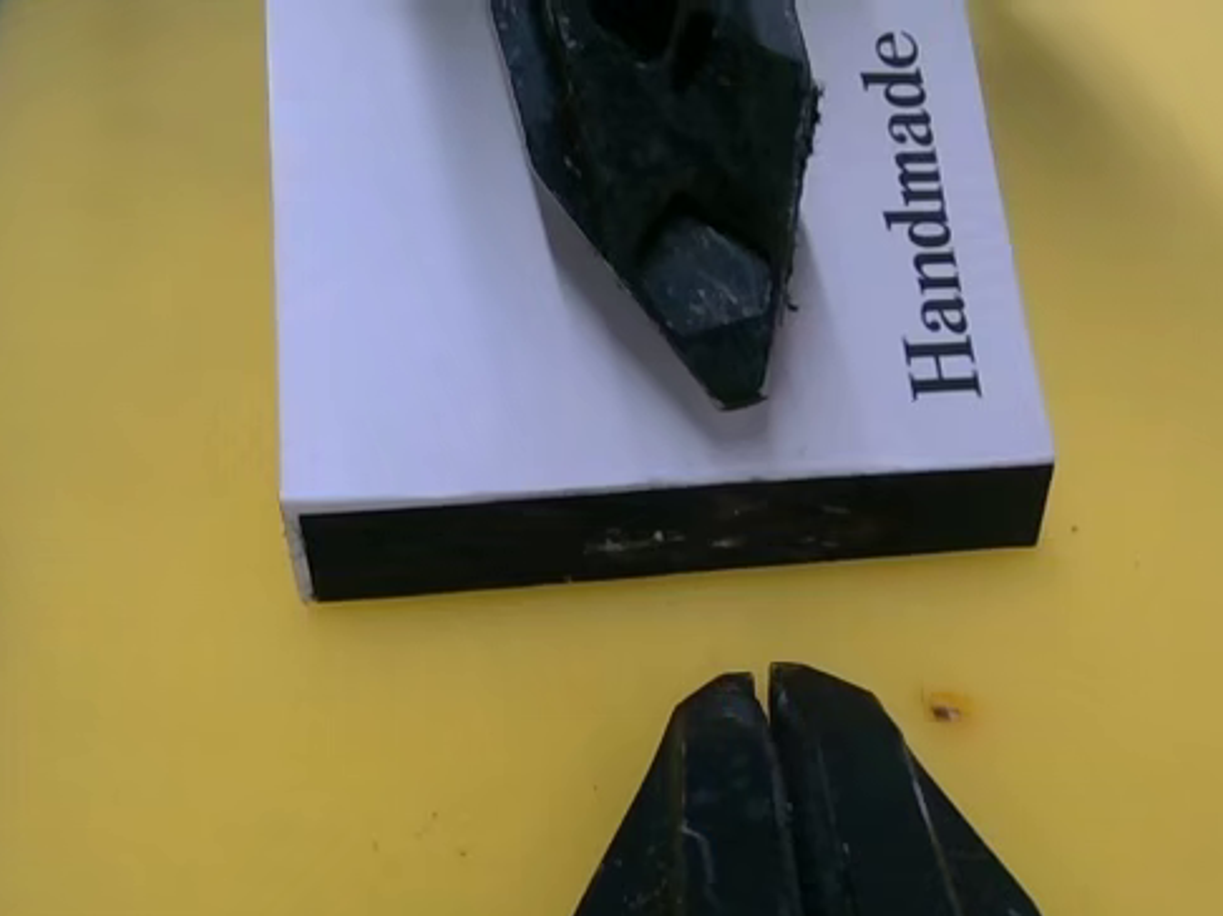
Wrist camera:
Let me know the depth of the box. Give it in mm. Number only. 103
how long the black strip located at [600, 537] in real life
Give it in mm. Number only. 83
How far off is the black strip located at [600, 537] from whoever took this picture, in mm? Number only. 107
